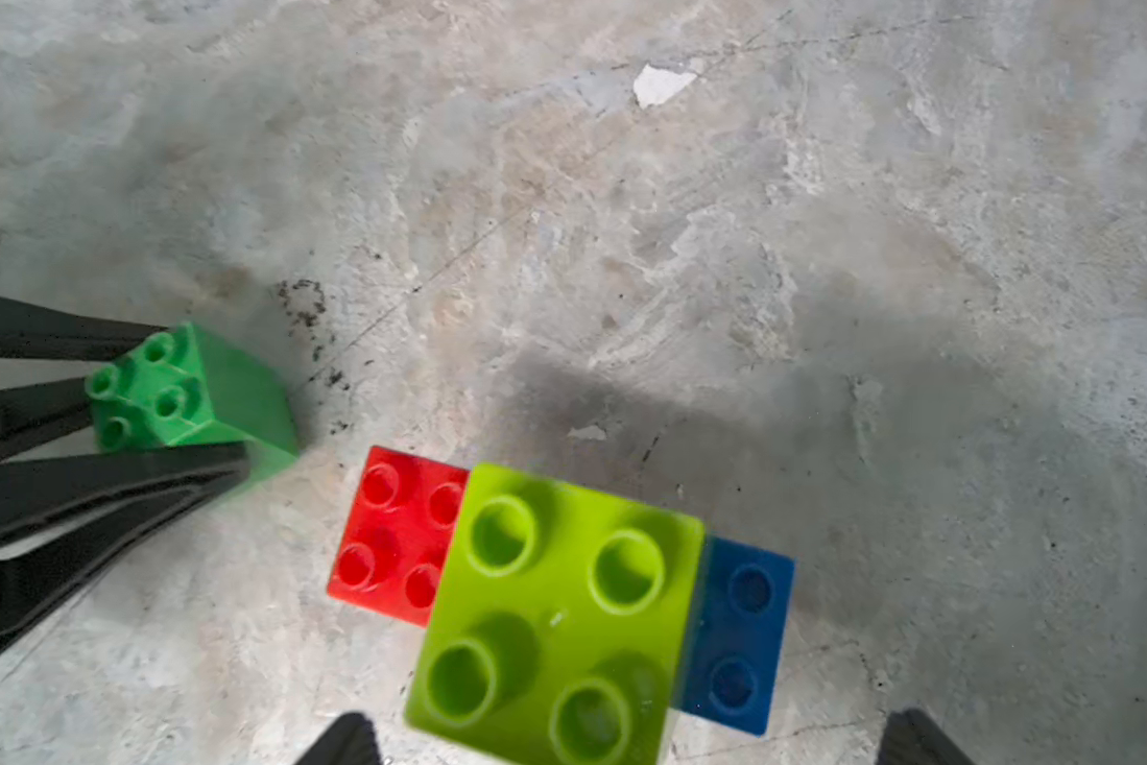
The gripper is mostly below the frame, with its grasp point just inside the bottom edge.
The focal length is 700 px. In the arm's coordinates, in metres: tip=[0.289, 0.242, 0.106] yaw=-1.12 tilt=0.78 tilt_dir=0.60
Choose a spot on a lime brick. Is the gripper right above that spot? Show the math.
Lime brick: at (555, 634)
Going straight down, the gripper lands at: (617, 752)
Offset right in the picture ~ -0.006 m
Offset up in the picture ~ 0.015 m
Picture right, in the arm's axes = (cos(yaw), sin(yaw)) = (cos(-1.12), sin(-1.12)) = (0.436, -0.900)
Picture up, in the arm's axes = (-sin(yaw), cos(yaw)) = (0.900, 0.436)
Move = offset right * picture right + offset up * picture up = -0.006 * (0.436, -0.900) + 0.015 * (0.900, 0.436) = (0.011, 0.012) m
New position = tip + move = (0.289, 0.242) + (0.011, 0.012) = (0.300, 0.254) m
Length of the move = sqrt(0.011**2 + 0.012**2) = 0.016 m
Lined up (within 0.02 m)? 0.016 < 0.02, so yes
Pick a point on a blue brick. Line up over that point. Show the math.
Blue brick: at (740, 634)
Going straight down, the gripper lands at: (617, 752)
Offset right in the picture ~ 0.018 m
Offset up in the picture ~ 0.012 m
Picture right, in the arm's axes = (cos(yaw), sin(yaw)) = (cos(-1.12), sin(-1.12)) = (0.436, -0.900)
Picture up, in the arm's axes = (-sin(yaw), cos(yaw)) = (0.900, 0.436)
Move = offset right * picture right + offset up * picture up = 0.018 * (0.436, -0.900) + 0.012 * (0.900, 0.436) = (0.019, -0.011) m
New position = tip + move = (0.289, 0.242) + (0.019, -0.011) = (0.308, 0.231) m
Length of the move = sqrt(0.019**2 + (-0.011)**2) = 0.022 m
Already lined up (within 0.02 m)? 0.022 >= 0.02, so no
